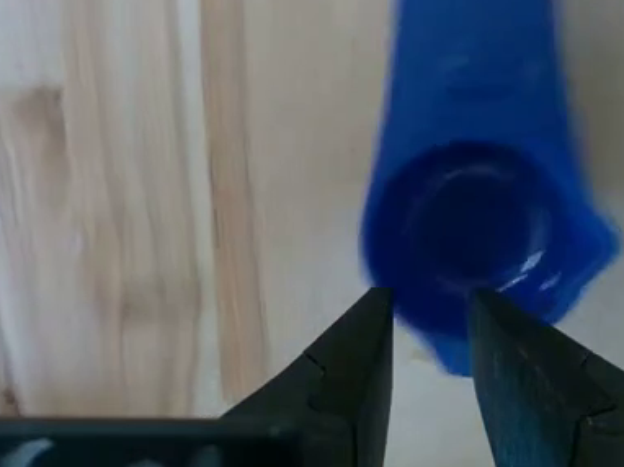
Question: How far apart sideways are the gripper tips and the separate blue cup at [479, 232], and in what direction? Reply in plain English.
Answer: The sideways correction needed to align the end effector with the separate blue cup at [479, 232] is 1.3 centimetres right.

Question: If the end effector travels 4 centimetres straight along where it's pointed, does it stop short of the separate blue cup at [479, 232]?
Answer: no

